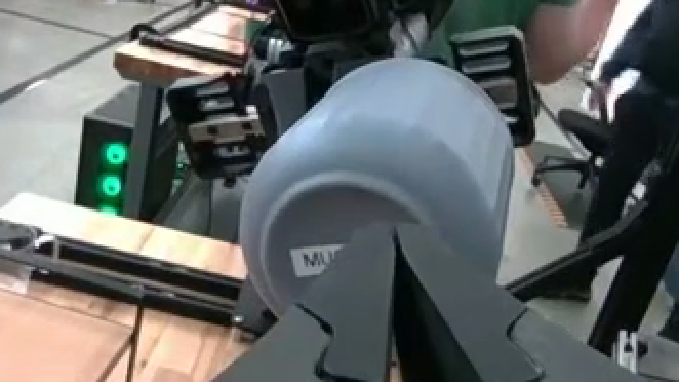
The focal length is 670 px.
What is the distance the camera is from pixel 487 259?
0.172 meters

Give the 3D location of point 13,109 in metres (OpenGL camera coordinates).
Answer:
(-1.540, 0.384, -3.108)

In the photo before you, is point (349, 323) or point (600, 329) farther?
point (600, 329)

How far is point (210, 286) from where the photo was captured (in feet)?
2.704

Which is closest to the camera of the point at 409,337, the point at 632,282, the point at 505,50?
the point at 409,337

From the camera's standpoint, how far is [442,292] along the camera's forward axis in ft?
0.263

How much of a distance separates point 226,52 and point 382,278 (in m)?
1.968

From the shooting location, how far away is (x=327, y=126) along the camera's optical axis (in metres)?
0.174

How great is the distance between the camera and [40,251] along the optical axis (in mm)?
795

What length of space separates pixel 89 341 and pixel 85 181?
1858mm

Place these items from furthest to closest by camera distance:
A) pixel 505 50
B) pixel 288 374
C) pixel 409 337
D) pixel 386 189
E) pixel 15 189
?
pixel 15 189 > pixel 505 50 > pixel 386 189 > pixel 409 337 > pixel 288 374

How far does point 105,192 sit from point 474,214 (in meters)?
2.163

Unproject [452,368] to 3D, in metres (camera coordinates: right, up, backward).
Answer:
(0.012, -0.019, -0.073)

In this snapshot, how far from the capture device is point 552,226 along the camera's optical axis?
10.928 feet

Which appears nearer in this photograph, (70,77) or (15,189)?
(15,189)

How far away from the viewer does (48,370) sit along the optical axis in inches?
17.85

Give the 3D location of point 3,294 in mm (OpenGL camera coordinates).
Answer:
(-255, -78, -508)

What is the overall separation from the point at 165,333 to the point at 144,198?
138.1 cm

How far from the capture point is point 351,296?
7.8 centimetres

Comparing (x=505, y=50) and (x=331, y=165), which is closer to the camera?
(x=331, y=165)

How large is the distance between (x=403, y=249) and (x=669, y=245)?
2.318 feet

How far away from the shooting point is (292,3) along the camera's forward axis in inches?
11.31

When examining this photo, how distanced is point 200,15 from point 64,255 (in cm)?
168.1
